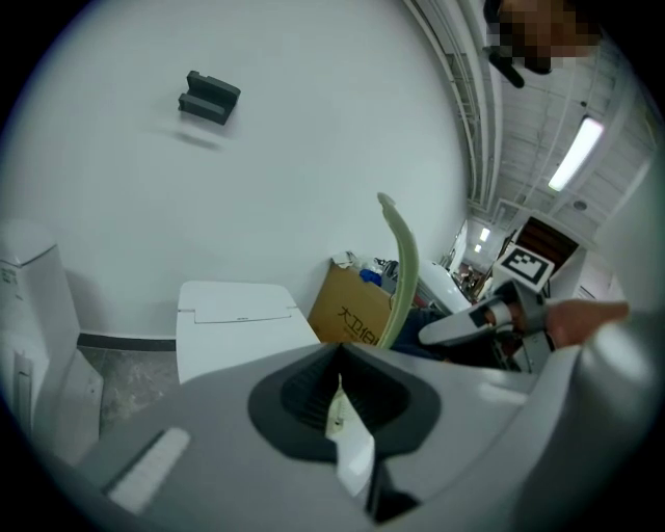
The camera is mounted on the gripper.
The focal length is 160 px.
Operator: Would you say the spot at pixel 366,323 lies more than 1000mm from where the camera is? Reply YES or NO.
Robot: NO.
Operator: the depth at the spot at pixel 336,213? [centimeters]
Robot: 80.4cm.
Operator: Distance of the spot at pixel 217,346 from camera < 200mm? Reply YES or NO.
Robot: NO.
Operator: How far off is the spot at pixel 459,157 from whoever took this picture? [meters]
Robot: 1.549m.
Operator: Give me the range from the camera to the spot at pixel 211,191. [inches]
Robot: 16.7in.
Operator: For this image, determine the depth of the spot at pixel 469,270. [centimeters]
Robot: 370.0cm.
